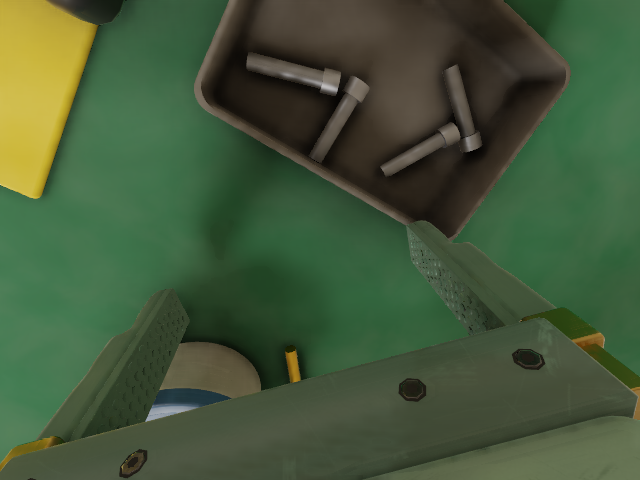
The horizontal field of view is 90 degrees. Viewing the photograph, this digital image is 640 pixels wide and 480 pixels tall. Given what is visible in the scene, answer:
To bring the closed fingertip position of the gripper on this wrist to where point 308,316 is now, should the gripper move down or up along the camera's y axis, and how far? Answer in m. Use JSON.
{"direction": "down", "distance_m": 0.030}

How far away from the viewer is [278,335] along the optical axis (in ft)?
0.637

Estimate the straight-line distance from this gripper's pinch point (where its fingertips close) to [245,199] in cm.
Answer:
4.6

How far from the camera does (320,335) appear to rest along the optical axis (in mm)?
199

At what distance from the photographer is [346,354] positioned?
207 mm

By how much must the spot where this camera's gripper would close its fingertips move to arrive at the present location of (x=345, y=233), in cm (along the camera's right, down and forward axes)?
(2.6, -2.0, 2.5)

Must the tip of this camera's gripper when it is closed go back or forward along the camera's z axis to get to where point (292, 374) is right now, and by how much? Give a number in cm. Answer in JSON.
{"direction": "forward", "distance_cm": 4.6}

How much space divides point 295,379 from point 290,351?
2.1 centimetres

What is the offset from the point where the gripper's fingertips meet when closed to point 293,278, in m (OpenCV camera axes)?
(-0.003, 0.006, 0.030)

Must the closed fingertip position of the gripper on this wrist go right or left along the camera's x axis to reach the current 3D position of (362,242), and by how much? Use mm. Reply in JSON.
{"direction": "right", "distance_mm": 36}

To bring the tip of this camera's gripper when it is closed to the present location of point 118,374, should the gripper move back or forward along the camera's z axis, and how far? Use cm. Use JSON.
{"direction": "back", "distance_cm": 5.1}

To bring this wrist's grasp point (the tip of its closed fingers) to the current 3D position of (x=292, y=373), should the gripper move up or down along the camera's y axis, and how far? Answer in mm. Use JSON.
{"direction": "down", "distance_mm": 67}

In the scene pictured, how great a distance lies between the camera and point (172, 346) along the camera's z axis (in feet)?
0.438

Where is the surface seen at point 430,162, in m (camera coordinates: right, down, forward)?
(0.057, -0.040, 0.165)

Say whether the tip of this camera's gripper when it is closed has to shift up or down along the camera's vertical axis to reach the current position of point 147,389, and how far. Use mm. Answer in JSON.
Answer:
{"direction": "down", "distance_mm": 36}

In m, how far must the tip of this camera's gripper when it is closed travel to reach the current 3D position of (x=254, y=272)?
0.035

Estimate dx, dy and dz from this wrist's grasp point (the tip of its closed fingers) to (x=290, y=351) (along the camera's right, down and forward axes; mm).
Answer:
(-6, 51, 41)

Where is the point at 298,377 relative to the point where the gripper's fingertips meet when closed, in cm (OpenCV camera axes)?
(-0.2, 7.0, 4.8)
